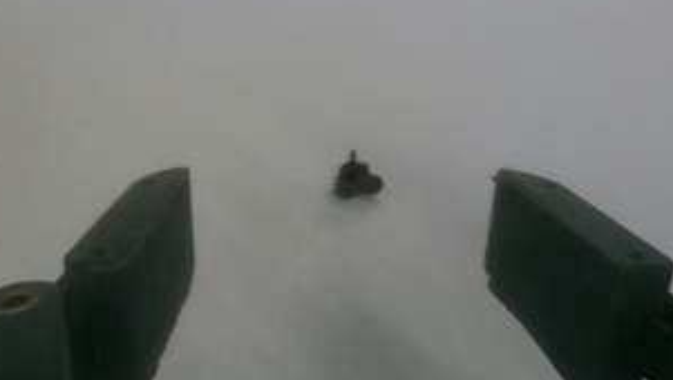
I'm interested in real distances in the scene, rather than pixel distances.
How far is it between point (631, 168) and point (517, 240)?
0.409 ft

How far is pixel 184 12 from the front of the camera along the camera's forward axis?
8.44 inches

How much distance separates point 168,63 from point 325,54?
66 mm

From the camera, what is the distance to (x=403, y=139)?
18.6 cm

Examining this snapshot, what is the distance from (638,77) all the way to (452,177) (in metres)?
0.106

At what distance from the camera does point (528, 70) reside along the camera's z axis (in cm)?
21.4

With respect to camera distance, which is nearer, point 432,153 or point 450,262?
point 450,262

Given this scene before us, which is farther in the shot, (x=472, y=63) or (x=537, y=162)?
(x=472, y=63)

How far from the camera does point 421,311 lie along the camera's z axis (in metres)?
0.151

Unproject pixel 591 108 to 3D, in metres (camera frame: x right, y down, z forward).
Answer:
(0.103, -0.033, 0.204)

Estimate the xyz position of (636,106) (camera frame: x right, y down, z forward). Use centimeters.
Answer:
(12.2, -3.5, 20.8)

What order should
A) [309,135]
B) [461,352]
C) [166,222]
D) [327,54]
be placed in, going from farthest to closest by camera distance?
1. [327,54]
2. [309,135]
3. [461,352]
4. [166,222]

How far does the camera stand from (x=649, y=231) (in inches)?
6.87

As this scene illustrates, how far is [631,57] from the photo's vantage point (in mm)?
225

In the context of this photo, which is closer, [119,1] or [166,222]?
[166,222]

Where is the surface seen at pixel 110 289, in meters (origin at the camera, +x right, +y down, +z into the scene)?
(-0.030, 0.013, 0.063)

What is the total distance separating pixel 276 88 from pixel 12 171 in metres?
0.101

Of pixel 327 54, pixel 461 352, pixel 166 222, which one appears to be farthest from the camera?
pixel 327 54

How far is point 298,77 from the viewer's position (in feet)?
0.651

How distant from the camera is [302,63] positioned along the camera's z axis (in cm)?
20.3

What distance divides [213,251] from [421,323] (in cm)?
6.8

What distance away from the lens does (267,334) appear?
0.466 ft

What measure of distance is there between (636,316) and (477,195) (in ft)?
0.345
